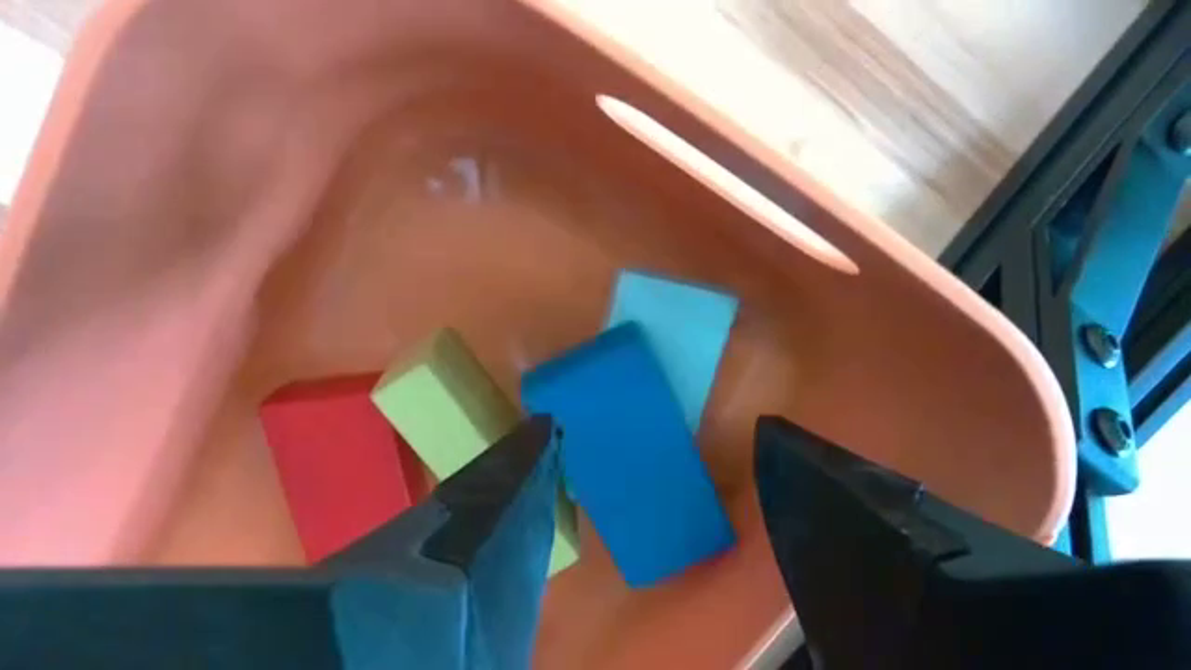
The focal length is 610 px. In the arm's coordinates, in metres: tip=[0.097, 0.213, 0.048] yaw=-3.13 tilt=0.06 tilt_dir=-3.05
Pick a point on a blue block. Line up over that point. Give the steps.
Blue block: pixel (633, 447)
Going straight down, the gripper lands at: (646, 386)
Gap right in the image: about -0.002 m
Gap up in the image: about -0.015 m
Image right, in the arm's axes = (cos(yaw), sin(yaw)) = (cos(-3.13), sin(-3.13)) = (-1.000, -0.012)
Image up, in the arm's axes = (-sin(yaw), cos(yaw)) = (0.012, -1.000)
Move = gap right * image right + gap up * image up = -0.002 * (-1.000, -0.012) + (-0.015) * (0.012, -1.000) = (0.002, 0.015) m
New position = tip + move = (0.097, 0.213) + (0.002, 0.015) = (0.099, 0.228) m
Length of the move = sqrt(0.002^2 + 0.015^2) = 0.015 m
Already lined up (within 0.02 m)? 0.015 < 0.02, so yes
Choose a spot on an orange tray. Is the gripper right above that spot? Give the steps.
Orange tray: pixel (894, 280)
Going straight down, the gripper lands at: (646, 386)
Gap right in the image: about 0.033 m
Gap up in the image: about 0.032 m
Image right, in the arm's axes = (cos(yaw), sin(yaw)) = (cos(-3.13), sin(-3.13)) = (-1.000, -0.012)
Image up, in the arm's axes = (-sin(yaw), cos(yaw)) = (0.012, -1.000)
Move = gap right * image right + gap up * image up = 0.033 * (-1.000, -0.012) + 0.032 * (0.012, -1.000) = (-0.033, -0.032) m
New position = tip + move = (0.097, 0.213) + (-0.033, -0.032) = (0.064, 0.181) m
Length of the move = sqrt((-0.033)^2 + (-0.032)^2) = 0.046 m
Lined up (within 0.02 m)? 0.046 >= 0.02, so no
